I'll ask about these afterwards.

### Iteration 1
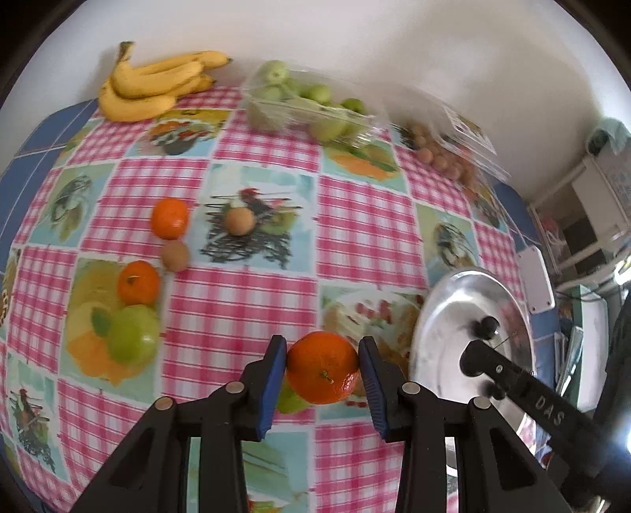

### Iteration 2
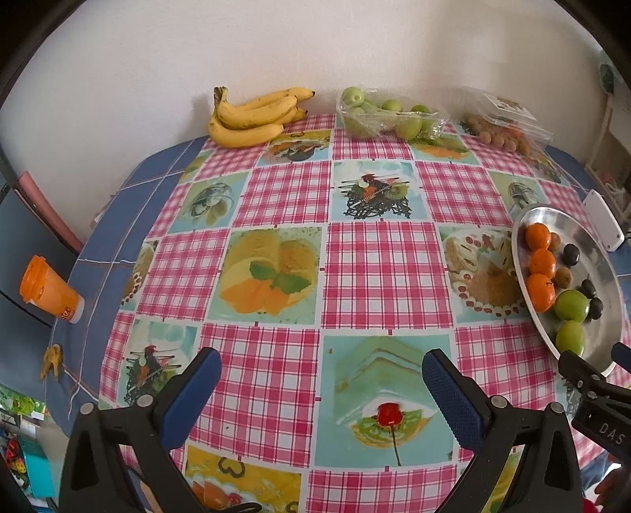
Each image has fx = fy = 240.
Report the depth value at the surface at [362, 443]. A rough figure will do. around 16cm
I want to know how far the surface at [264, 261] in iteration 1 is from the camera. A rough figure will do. around 21cm
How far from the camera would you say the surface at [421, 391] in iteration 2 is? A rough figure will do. around 17cm
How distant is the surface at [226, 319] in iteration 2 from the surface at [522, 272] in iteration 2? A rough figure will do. around 33cm
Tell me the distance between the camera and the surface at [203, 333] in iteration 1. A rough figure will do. around 17cm
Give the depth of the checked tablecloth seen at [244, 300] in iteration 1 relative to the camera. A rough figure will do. around 19cm
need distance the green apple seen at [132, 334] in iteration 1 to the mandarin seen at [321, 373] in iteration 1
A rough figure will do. around 13cm
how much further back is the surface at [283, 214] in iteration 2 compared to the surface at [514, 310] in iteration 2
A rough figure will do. around 10cm
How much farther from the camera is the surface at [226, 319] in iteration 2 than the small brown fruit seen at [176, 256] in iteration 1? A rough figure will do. 6cm
